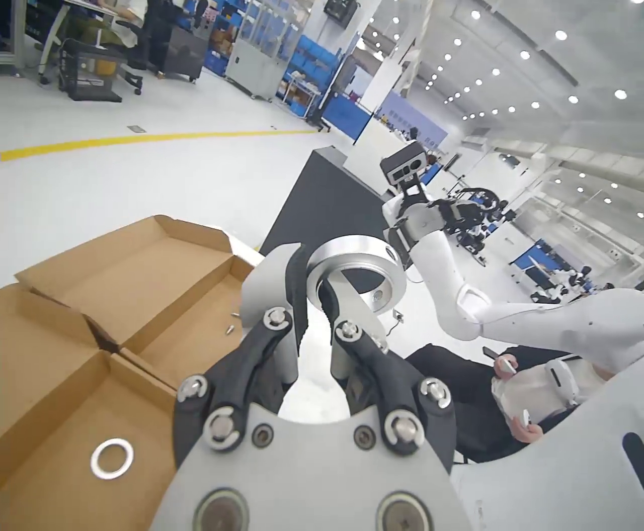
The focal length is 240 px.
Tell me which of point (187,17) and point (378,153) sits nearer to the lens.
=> Point (378,153)
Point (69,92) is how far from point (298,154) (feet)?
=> 10.2 ft
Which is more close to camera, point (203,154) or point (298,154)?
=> Point (203,154)
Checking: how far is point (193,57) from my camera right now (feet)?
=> 11.8 ft
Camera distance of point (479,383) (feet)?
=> 3.7 ft
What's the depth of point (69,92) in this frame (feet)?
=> 6.3 ft
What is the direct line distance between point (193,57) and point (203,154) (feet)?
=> 8.2 ft
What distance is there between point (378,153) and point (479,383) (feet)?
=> 4.0 ft
